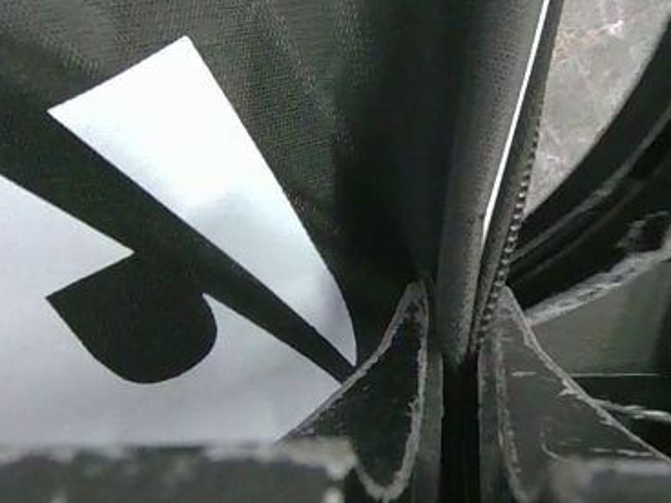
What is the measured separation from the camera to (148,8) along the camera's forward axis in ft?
0.71

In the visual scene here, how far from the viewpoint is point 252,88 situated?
228 millimetres

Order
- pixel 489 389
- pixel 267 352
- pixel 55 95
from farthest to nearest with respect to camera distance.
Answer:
pixel 267 352
pixel 55 95
pixel 489 389

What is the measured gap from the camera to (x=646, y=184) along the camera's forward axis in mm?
152

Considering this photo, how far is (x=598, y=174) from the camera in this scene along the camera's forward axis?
16.5 centimetres

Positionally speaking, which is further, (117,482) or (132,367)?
(132,367)

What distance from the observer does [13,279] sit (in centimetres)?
21.2

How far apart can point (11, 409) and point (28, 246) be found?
4.0cm

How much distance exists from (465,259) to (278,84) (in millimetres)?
127

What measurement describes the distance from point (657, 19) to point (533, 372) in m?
0.42

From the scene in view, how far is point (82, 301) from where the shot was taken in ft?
0.72

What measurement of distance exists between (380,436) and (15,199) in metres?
0.16

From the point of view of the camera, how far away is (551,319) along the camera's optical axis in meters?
0.15

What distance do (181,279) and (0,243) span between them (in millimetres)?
44

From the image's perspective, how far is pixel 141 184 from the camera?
0.729 feet

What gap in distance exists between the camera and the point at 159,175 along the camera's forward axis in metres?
0.22

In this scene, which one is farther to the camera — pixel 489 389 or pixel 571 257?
pixel 571 257

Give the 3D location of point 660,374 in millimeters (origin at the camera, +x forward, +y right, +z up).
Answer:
(160, 69, -26)

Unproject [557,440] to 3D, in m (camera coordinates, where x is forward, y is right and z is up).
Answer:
(0.078, 0.022, -0.019)

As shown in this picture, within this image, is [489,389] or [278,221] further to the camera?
[278,221]

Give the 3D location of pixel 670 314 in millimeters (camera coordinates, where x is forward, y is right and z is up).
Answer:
(152, 68, -13)

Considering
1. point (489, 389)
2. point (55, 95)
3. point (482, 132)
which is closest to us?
point (489, 389)
